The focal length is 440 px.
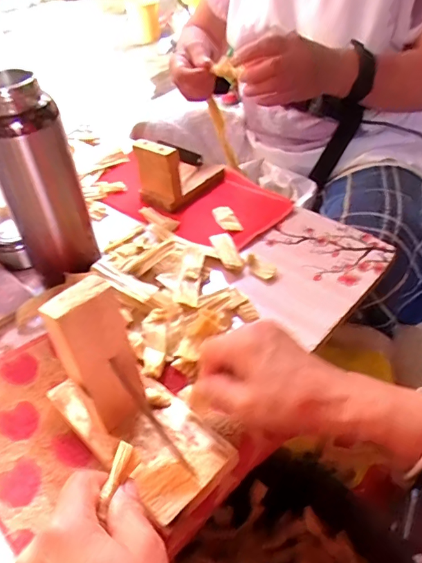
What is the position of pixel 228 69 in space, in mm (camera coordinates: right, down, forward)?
(22, -274, 582)

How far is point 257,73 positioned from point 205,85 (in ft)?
0.483

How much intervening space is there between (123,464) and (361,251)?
348 millimetres

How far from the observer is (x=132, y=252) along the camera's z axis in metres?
0.487

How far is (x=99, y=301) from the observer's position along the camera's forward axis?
27.7cm

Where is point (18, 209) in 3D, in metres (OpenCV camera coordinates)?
(-0.182, -0.068, 0.419)

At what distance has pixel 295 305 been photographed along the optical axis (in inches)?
17.53

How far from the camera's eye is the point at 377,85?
794 millimetres

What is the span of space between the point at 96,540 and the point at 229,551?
0.319 metres

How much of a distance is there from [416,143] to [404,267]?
29.2 centimetres

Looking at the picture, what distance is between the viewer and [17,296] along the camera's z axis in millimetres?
462

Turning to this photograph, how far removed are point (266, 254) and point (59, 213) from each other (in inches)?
8.82

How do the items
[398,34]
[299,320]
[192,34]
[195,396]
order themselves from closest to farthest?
[195,396]
[299,320]
[398,34]
[192,34]

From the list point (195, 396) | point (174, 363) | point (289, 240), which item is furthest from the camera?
point (289, 240)

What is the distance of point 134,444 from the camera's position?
1.070 feet

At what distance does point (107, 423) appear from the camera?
325mm

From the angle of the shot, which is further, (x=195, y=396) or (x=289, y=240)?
(x=289, y=240)

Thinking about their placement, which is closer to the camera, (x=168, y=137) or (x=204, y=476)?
(x=204, y=476)

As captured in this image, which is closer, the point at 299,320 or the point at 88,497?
the point at 88,497

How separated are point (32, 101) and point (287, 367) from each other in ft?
0.978

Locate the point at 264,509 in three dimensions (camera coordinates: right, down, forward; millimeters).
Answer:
(61, 257, 496)

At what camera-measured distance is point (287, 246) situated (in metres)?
0.512

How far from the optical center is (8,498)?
31.7cm
